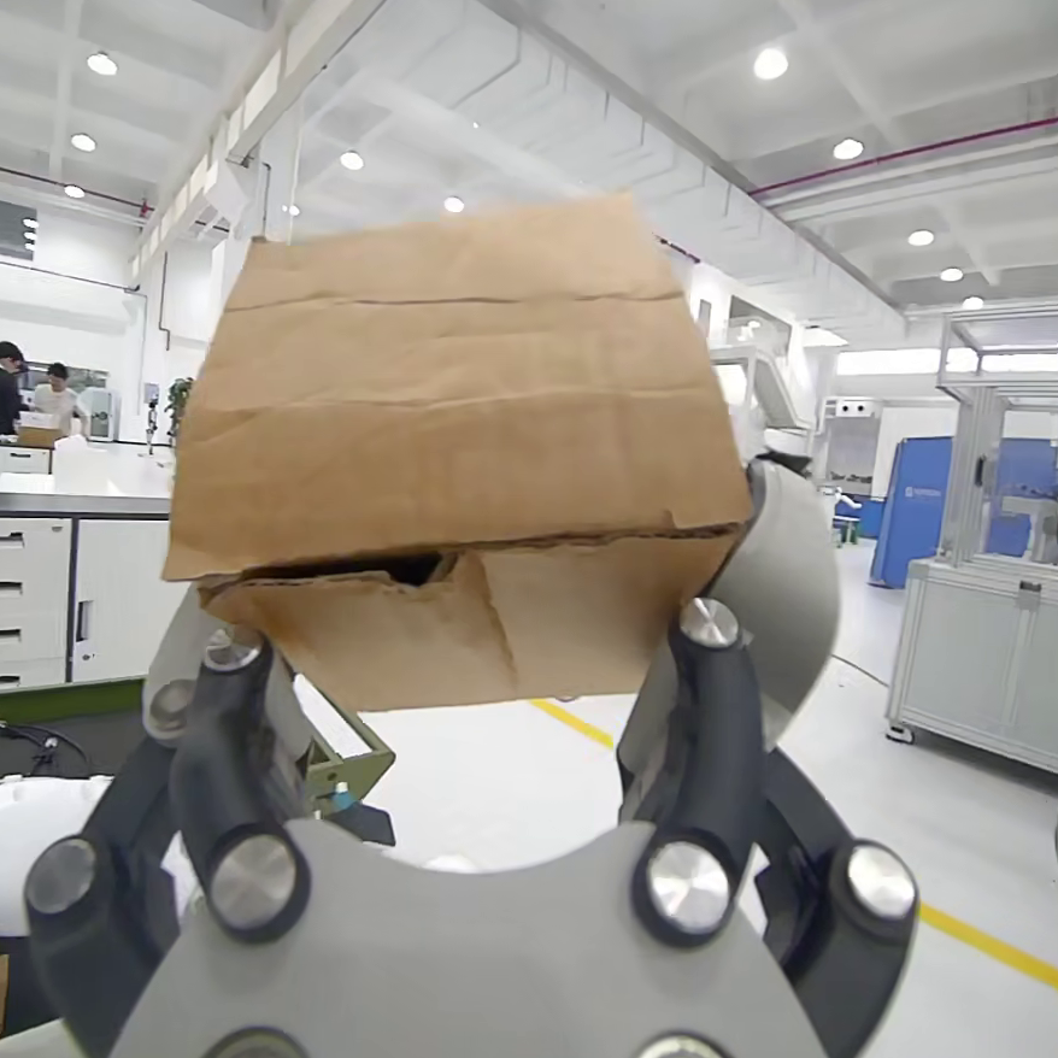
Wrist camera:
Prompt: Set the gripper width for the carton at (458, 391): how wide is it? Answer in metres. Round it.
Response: roughly 0.08 metres

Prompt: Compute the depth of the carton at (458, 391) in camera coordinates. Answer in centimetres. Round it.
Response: About 9 centimetres from the camera.

